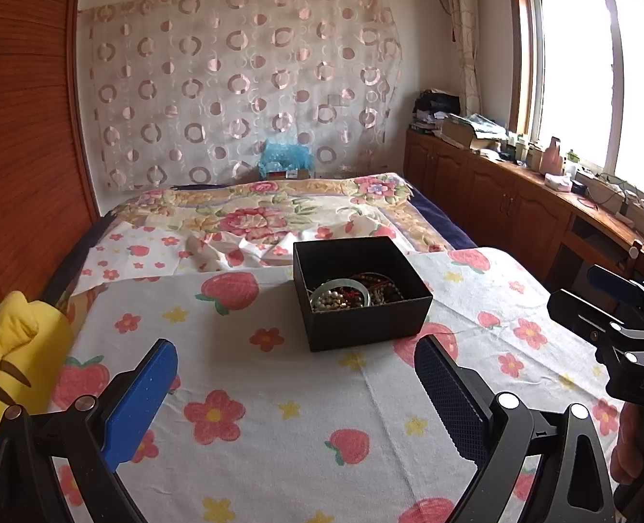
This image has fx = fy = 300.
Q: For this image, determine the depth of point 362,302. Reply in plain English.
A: Point 362,302 lies at roughly 323 mm from the camera.
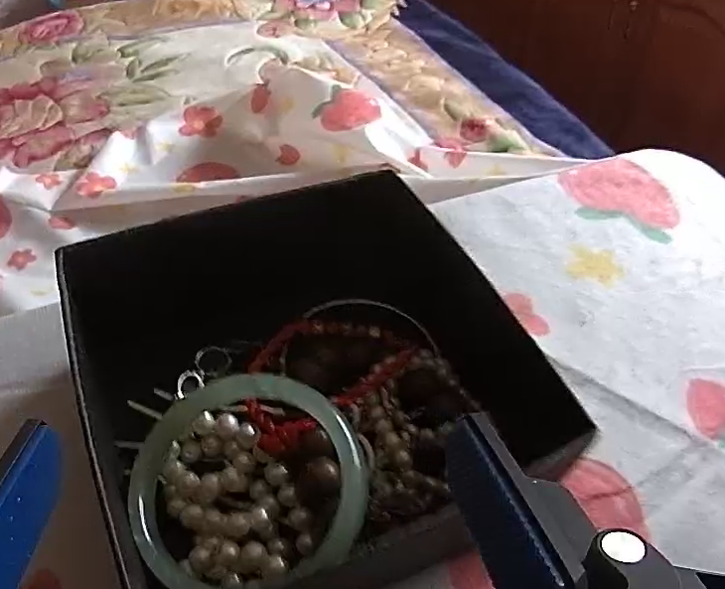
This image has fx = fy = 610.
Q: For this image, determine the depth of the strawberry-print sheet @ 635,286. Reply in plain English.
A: The strawberry-print sheet @ 635,286 lies at roughly 284 mm from the camera.
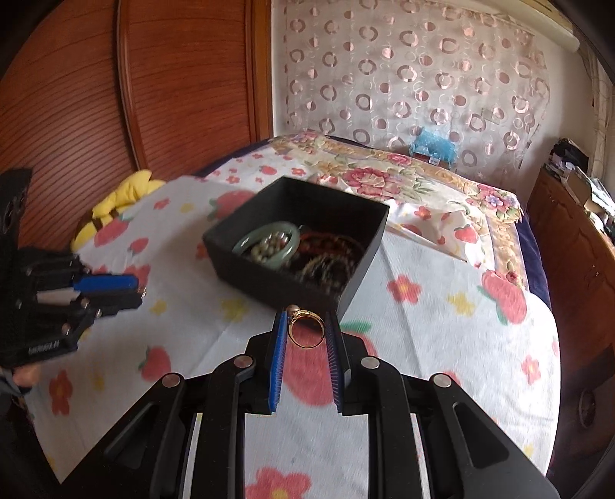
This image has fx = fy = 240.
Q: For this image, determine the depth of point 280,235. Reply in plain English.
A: Point 280,235 lies at roughly 241 mm from the camera.
